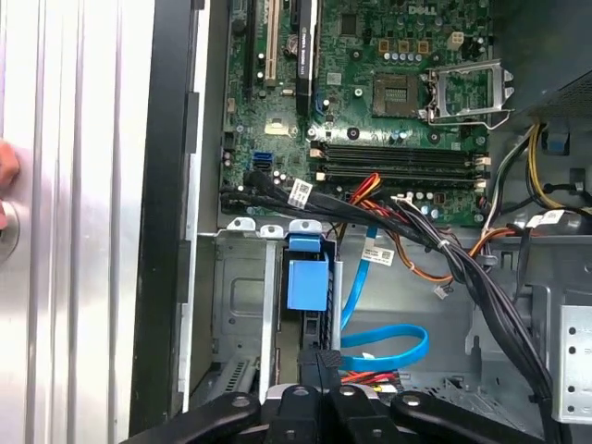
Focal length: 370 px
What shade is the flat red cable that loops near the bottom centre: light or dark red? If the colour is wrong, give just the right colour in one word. Blue
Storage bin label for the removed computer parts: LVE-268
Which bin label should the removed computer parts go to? Bin LVE-268
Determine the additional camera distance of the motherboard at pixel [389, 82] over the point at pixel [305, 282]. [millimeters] 145 millimeters
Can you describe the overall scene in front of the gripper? The inside of a desktop computer is exposed, with a green circuit board at the top and a bare metal chassis below it. Bundled black wires and a few coloured cables run across the middle and down the right side. A ridged silvery surface lies to the left, and the dark gripper shows at the bottom edge.
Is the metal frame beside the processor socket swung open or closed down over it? The metal frame is swung open, away from the socket.
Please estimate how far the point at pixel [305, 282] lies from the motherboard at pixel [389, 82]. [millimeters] 234 millimeters
